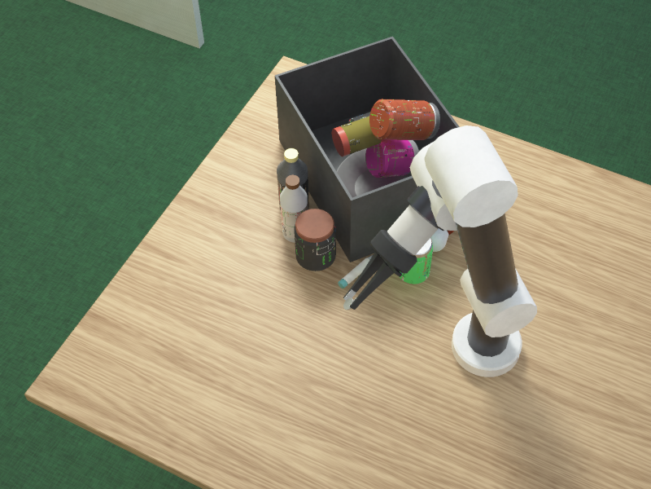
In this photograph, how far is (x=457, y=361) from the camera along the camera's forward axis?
6.524ft

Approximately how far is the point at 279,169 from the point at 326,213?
0.500 ft

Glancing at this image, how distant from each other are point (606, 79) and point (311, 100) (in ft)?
5.795

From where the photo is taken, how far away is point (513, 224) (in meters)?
2.202

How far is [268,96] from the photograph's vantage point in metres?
2.448

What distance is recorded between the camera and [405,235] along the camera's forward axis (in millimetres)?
1638

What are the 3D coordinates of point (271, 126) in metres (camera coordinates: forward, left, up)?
(2.387, 0.134, 0.291)

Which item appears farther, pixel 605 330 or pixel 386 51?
pixel 386 51

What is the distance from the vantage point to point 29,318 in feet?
10.012

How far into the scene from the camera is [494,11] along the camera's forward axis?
3879mm

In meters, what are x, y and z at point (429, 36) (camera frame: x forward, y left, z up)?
(3.796, -0.408, 0.818)

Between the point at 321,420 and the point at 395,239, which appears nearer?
the point at 395,239

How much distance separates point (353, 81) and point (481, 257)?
2.625 ft

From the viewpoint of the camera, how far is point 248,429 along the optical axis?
6.268ft

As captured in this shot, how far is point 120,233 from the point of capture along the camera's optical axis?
3244 millimetres

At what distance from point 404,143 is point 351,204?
0.998 ft

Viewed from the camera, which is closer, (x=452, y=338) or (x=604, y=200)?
(x=452, y=338)
